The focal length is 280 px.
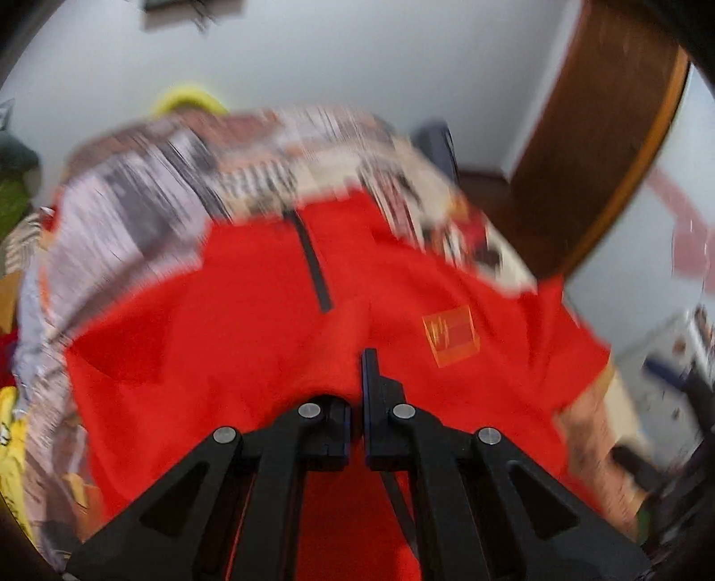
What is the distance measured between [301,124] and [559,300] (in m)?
0.519

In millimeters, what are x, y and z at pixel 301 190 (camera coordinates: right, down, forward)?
(-76, -133, 351)

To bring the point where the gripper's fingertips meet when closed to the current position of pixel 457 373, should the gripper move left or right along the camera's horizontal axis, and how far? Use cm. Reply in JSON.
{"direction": "right", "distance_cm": 9.1}

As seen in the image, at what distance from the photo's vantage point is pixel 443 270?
0.303m

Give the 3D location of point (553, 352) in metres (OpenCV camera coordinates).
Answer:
(0.255, 0.084, 0.283)

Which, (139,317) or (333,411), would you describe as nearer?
(333,411)

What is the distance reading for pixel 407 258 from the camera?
0.963 ft

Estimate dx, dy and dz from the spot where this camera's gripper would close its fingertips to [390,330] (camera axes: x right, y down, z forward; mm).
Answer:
(29, 2, 106)

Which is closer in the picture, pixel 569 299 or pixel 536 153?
pixel 569 299

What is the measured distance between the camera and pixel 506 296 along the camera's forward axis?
335 mm

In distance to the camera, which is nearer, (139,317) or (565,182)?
(139,317)

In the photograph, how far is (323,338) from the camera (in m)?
0.129

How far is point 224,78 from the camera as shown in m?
0.740

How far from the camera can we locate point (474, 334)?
26.0 centimetres

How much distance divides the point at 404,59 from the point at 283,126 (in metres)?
0.955

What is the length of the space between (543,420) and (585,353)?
0.167 meters

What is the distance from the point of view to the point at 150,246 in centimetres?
26.2

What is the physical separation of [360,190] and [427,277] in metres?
0.149

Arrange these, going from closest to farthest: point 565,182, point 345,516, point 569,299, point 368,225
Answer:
point 345,516 → point 368,225 → point 569,299 → point 565,182

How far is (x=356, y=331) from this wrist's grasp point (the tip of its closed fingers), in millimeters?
14

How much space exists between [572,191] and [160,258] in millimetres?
1967

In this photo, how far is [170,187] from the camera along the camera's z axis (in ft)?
0.966

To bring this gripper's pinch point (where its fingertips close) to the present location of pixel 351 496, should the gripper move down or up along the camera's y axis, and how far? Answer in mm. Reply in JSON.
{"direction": "down", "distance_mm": 114}

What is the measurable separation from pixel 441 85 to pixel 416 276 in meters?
1.352

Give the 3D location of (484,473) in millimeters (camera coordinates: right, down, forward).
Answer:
(34, 49, 55)

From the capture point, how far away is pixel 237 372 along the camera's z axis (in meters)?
0.202

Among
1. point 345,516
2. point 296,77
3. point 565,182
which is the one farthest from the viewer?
point 565,182
